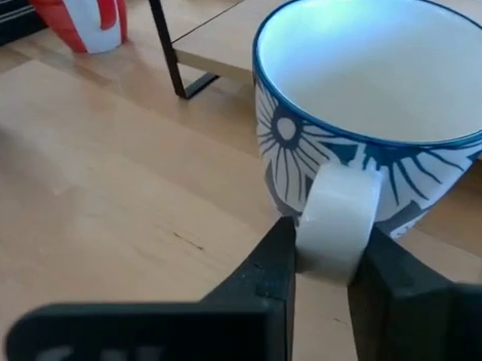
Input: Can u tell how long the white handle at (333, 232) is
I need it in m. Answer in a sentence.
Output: The physical length of the white handle at (333, 232) comes to roughly 0.030 m.
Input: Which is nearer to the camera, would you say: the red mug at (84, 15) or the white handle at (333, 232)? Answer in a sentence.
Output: Between the red mug at (84, 15) and the white handle at (333, 232), the one more in the foreground is the white handle.
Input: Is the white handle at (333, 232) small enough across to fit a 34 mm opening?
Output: yes
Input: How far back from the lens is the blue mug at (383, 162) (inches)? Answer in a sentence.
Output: The blue mug at (383, 162) has a depth from the camera of 3.5 in.
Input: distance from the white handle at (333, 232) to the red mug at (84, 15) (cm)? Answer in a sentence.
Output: The direct distance between the white handle at (333, 232) and the red mug at (84, 15) works out to 32.9 cm.
